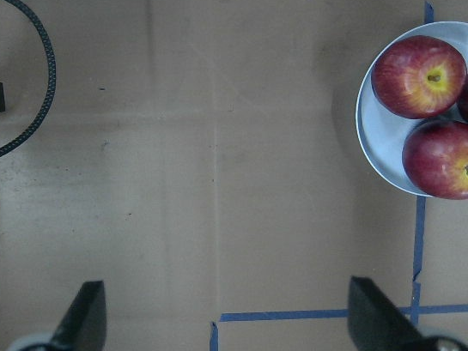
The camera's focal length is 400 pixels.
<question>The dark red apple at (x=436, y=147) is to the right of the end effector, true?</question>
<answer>Yes</answer>
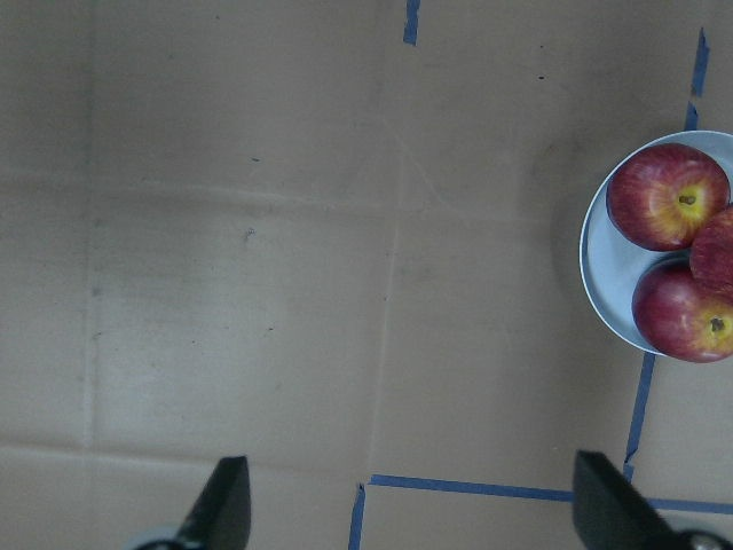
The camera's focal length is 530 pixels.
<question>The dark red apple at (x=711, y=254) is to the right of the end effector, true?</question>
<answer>Yes</answer>
